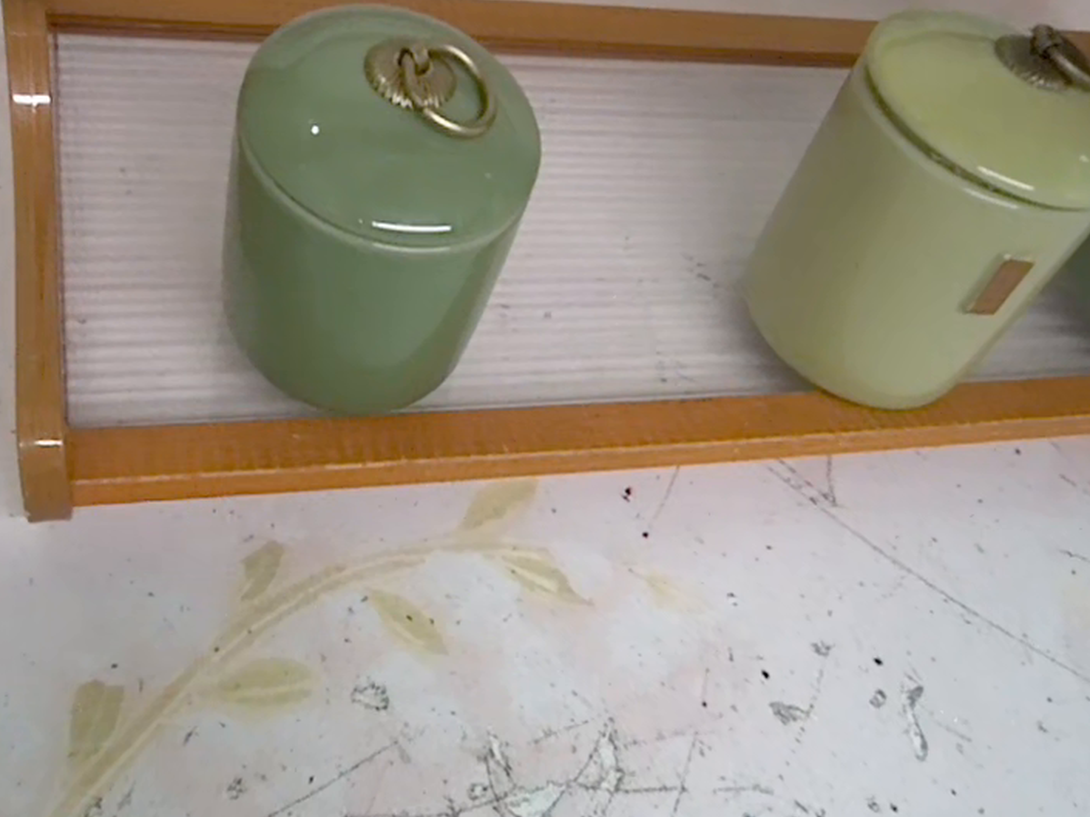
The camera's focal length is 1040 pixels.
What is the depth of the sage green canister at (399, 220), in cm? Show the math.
True span ≈ 6.7 cm
Opposite edges: (233, 161), (505, 259)
Span in the image = √((505 − 233)² + (259 − 161)²) = 289 px
Depth = focal length × true span ÷ span in the image = 1040 × 6.7 ÷ 289 = 24.1 cm
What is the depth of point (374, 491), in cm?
30.8
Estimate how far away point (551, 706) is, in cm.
28.7
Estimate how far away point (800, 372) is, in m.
0.34
